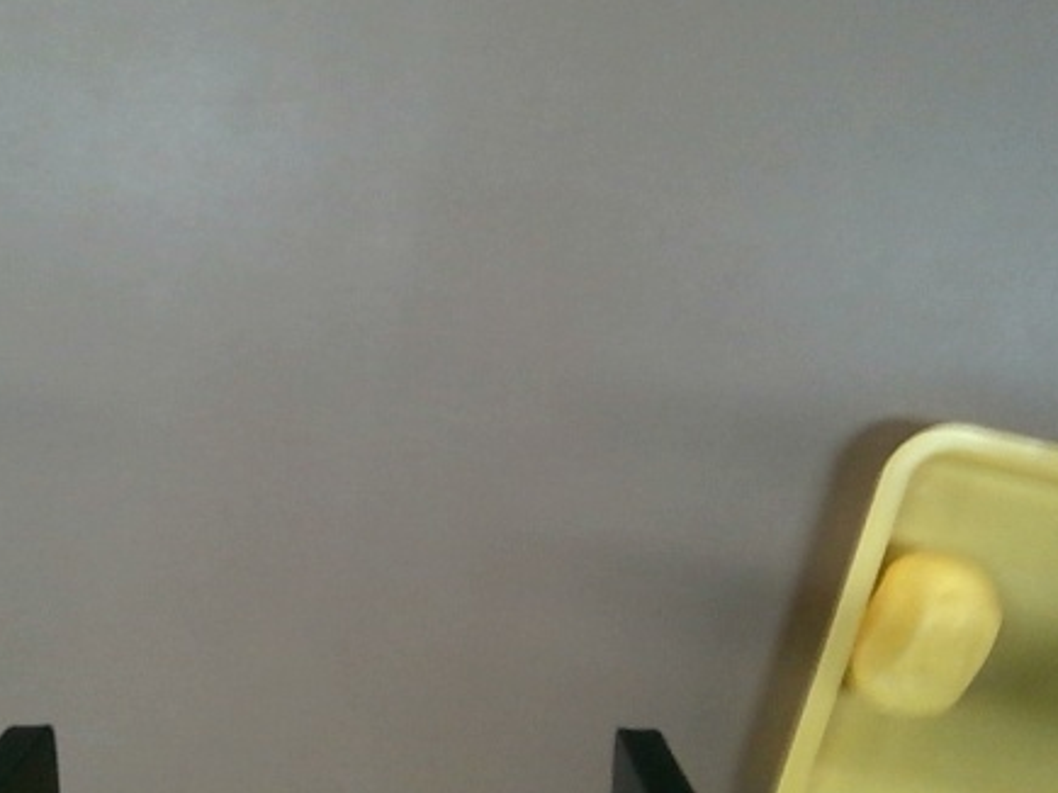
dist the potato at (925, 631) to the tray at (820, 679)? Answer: approx. 2.4 inches
